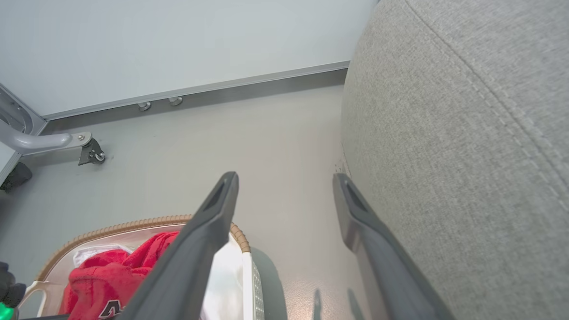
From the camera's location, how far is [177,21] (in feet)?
1.542

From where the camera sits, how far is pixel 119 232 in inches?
12.28

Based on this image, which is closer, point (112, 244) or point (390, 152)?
point (390, 152)

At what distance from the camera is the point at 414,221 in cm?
15.6

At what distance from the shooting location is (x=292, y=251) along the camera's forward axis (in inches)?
16.00

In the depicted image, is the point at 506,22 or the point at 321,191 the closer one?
the point at 506,22

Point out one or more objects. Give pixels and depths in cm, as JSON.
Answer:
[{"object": "basket", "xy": [136, 224], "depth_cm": 30.6}, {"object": "wall baseboard", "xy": [210, 87], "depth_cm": 60.2}, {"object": "seat", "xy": [474, 131], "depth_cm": 12.6}]

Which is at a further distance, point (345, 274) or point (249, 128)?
point (249, 128)

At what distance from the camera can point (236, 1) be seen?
1.476 ft

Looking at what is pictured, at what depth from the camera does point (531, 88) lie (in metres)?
0.114

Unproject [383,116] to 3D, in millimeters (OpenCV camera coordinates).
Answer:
(81, -35, 197)

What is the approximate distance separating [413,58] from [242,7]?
1.327 ft

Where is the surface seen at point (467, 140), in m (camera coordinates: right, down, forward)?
(0.098, -0.010, 0.128)

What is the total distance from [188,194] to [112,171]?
0.243 meters

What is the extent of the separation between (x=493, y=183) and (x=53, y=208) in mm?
794

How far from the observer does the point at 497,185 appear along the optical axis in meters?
0.111

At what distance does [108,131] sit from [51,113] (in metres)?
0.158

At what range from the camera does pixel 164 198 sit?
1.667 feet
